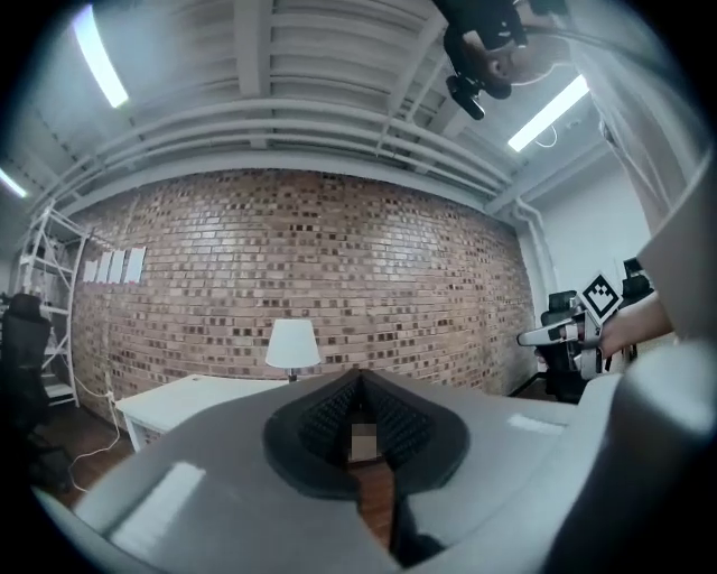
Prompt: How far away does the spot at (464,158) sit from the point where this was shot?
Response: ~1450 mm.

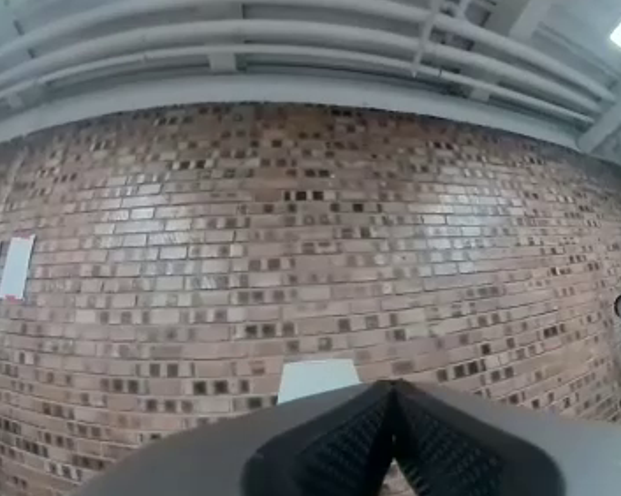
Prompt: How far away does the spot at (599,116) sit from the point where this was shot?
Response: ~1225 mm.

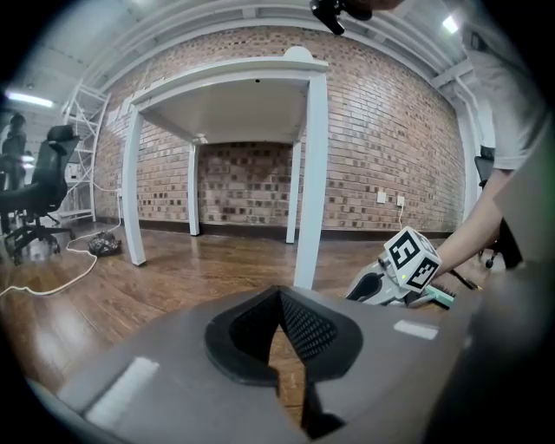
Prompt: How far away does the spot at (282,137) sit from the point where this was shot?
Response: ~768 mm.

